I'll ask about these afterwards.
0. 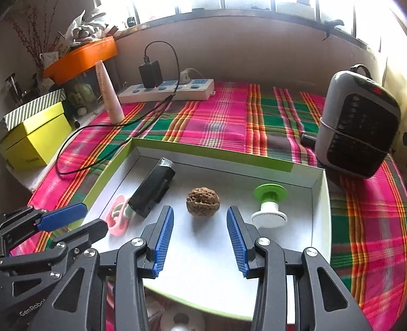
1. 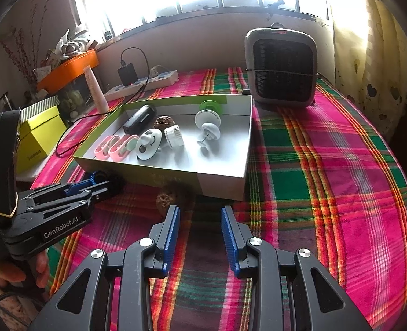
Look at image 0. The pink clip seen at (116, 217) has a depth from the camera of 14.8 cm.
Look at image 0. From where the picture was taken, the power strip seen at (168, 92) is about 34.1 cm away.
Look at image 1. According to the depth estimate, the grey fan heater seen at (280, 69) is 19.6 cm from the camera.
